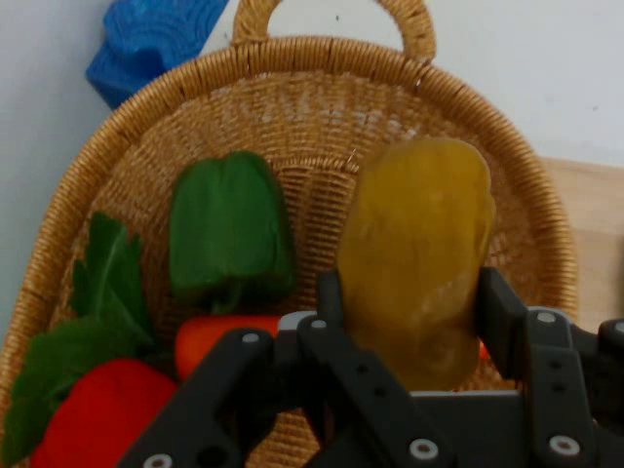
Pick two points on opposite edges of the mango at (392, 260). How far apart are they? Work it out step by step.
Physical span ≈ 4.4 cm
Endpoints: (338, 254), (478, 270)
Span in pixels = √((478 - 338)² + (270 - 254)²) = 141 px
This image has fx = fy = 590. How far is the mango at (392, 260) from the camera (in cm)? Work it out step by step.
Depth = focal length × physical span / span in pixels = 590 × 4.4 / 141 = 18.4 cm
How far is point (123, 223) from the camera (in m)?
0.349
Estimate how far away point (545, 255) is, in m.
0.289
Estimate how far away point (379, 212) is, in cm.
18.4
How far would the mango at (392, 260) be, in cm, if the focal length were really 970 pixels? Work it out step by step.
Depth = focal length × physical span / span in pixels = 970 × 4.4 / 141 = 30.3 cm
